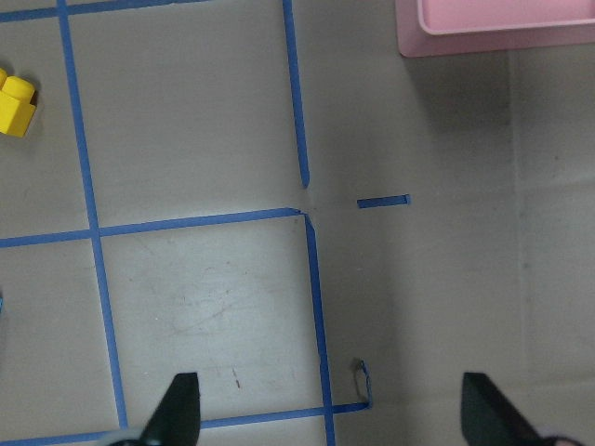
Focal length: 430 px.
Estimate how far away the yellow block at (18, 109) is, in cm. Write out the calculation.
Actual size ≈ 6.1 cm
Opposite edges: (18, 77), (18, 137)
Size in pixels = 137 - 77 = 60 px
Distance = focal length * actual size / size in pixels = 430 * 6.1 / 60 = 43.7 cm
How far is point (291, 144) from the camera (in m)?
0.48
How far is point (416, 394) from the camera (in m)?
0.51
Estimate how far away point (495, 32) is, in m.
0.39
